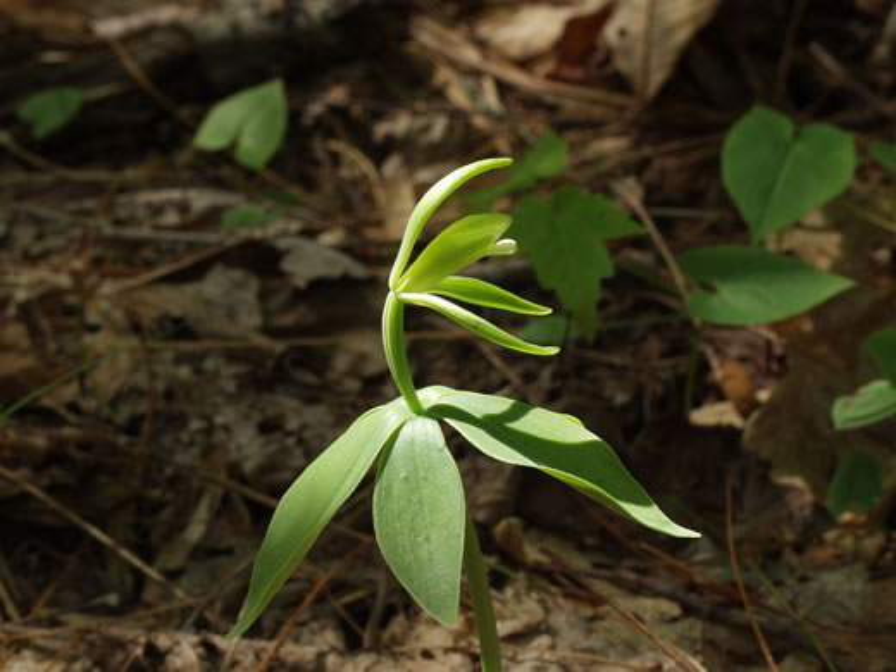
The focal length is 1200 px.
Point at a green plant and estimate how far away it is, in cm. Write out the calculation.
Pixel: (423, 448)
Endpoints: (398, 579), (509, 159)
Apparent size = √((509 − 398)² + (579 − 159)²) = 434 px
True size ≈ 5.3 cm
Depth = focal length × true size ÷ apparent size = 1200 × 5.3 ÷ 434 = 14.7 cm
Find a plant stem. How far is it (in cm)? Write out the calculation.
Pixel: (398, 350)
Endpoints: (390, 292), (414, 412)
Apparent size = √((414 − 390)² + (412 − 292)²) = 122 px
True size ≈ 1.5 cm
Depth = focal length × true size ÷ apparent size = 1200 × 1.5 ÷ 122 = 14.8 cm
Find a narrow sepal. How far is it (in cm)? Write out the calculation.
Pixel: (478, 324)
Endpoints: (398, 295), (555, 354)
Apparent size = √((555 − 398)² + (354 − 295)²) = 168 px
True size ≈ 2.0 cm
Depth = focal length × true size ÷ apparent size = 1200 × 2.0 ÷ 168 = 14.3 cm
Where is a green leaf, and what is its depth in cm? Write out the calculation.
Pixel: (548, 448)
Endpoints: (424, 390), (696, 535)
Apparent size = √((696 − 424)² + (535 − 390)²) = 308 px
True size ≈ 3.8 cm
Depth = focal length × true size ÷ apparent size = 1200 × 3.8 ÷ 308 = 14.8 cm
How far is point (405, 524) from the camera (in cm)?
14.0
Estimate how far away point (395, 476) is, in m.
0.145
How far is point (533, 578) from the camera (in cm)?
20.6
